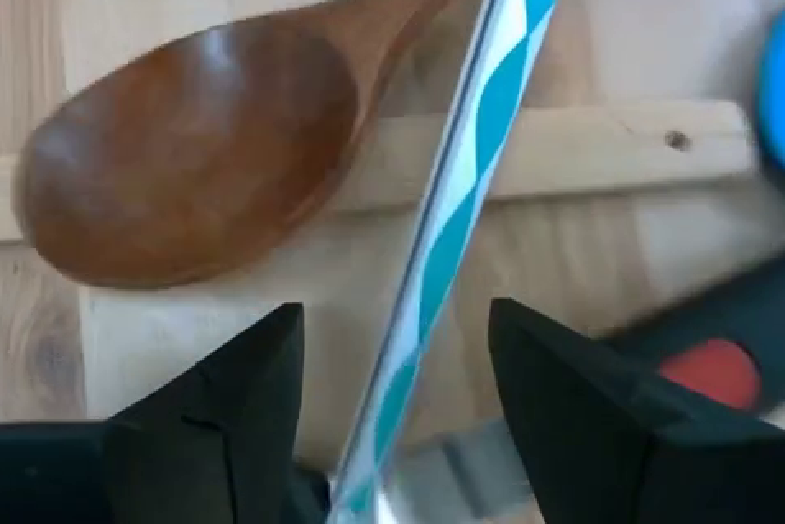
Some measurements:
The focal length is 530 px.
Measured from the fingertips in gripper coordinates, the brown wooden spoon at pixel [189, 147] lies 4.2 centimetres left, 3.6 centimetres up and 0.5 centimetres forward.
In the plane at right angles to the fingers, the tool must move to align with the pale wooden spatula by 5.0 centimetres right and 3.2 centimetres up.
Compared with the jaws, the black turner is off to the right.
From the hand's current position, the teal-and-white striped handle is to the right.
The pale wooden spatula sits 12.2 centimetres from the camera.
